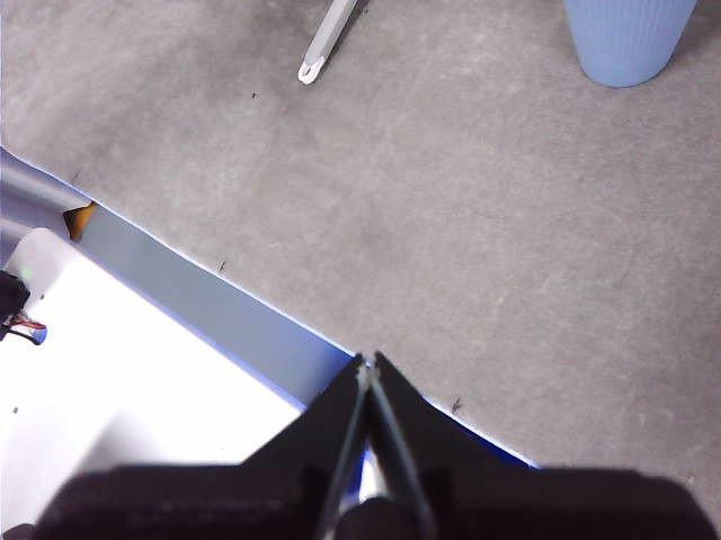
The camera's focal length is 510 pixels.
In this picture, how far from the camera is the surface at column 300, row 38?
0.449 meters.
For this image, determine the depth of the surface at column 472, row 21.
Somewhere near 0.388 meters.
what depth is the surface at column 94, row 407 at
Around 0.425 meters.
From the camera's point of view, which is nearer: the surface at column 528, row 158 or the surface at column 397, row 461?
The surface at column 397, row 461, it seems.
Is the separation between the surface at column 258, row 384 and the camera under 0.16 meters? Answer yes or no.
No.
